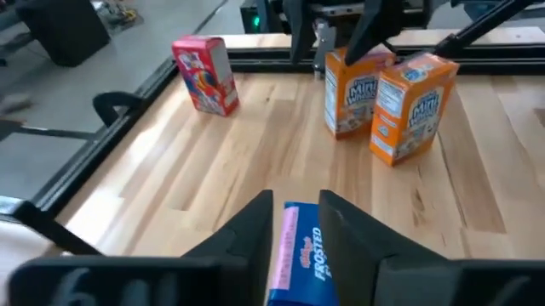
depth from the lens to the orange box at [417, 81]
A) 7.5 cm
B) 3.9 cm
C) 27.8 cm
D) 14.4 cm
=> C) 27.8 cm
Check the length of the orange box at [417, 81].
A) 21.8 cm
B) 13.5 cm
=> B) 13.5 cm
